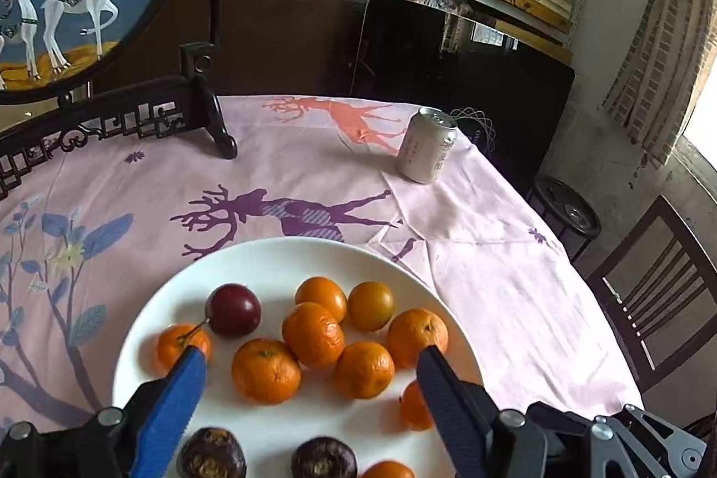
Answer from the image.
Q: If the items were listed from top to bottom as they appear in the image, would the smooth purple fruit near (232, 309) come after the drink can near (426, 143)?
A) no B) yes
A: B
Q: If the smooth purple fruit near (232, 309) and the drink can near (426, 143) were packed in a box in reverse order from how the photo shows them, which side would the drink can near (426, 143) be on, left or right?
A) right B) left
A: B
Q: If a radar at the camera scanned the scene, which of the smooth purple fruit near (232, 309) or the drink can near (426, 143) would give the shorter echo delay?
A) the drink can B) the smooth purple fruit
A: B
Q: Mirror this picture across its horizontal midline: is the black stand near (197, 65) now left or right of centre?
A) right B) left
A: B
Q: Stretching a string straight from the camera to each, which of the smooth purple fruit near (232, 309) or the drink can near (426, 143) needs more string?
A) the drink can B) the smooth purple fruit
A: A
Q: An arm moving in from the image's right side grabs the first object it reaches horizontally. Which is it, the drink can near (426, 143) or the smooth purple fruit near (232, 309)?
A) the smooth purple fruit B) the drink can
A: B
